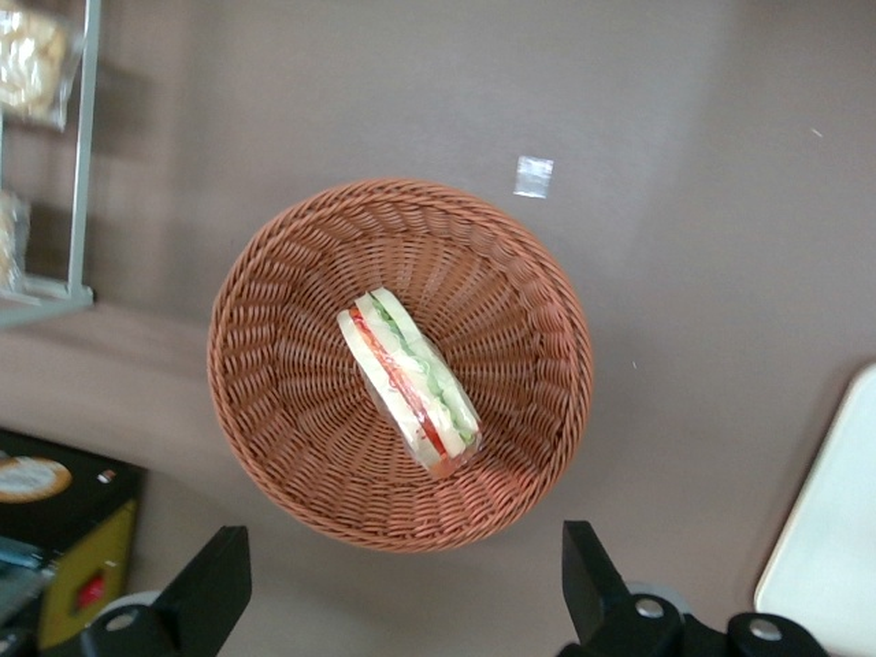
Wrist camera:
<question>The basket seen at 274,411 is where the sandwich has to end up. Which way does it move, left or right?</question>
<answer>left</answer>
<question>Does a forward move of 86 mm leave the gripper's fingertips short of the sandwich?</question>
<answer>Yes</answer>
